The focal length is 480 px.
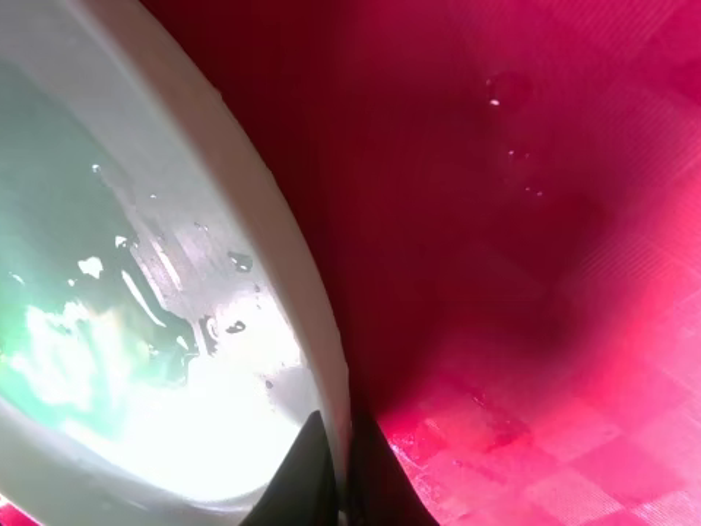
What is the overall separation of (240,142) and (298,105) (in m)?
0.01

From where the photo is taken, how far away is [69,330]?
129 millimetres

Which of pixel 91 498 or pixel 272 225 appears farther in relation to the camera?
pixel 91 498

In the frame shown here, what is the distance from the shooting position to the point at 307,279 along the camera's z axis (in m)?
0.08

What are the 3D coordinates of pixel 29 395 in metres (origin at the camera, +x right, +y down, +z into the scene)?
(-0.111, 0.046, 0.161)

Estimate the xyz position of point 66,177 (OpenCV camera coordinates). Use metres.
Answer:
(-0.058, -0.017, 0.095)

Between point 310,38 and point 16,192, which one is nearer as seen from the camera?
point 310,38

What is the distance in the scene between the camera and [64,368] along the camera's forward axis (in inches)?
5.56

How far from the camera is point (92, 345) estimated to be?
127 millimetres

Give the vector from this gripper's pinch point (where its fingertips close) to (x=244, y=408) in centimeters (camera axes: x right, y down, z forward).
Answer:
(-2.3, 0.0, 1.6)

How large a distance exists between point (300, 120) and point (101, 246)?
0.197 ft

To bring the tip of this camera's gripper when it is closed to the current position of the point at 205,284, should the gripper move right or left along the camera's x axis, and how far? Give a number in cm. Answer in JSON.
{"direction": "left", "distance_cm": 2.7}

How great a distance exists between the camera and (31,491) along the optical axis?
176mm

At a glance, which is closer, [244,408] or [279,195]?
[279,195]

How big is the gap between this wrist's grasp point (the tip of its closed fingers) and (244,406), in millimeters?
27

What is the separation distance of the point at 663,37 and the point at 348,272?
0.171 feet

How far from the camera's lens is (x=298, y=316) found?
77 millimetres

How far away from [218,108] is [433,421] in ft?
0.22

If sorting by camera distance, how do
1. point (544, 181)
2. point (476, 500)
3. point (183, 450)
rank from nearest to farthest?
point (544, 181) → point (476, 500) → point (183, 450)

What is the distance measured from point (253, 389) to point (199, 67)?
67 millimetres

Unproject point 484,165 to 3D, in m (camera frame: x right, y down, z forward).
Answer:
(0.018, -0.013, 0.063)

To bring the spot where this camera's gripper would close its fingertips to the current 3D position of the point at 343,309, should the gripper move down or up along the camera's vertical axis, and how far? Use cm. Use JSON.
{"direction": "up", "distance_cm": 2.6}

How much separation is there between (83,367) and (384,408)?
9.5cm

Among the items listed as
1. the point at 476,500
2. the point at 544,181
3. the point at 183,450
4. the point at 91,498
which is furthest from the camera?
the point at 91,498

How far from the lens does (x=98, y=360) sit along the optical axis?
5.13 inches

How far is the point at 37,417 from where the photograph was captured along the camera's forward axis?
0.17 meters

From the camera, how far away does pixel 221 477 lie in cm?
13.3
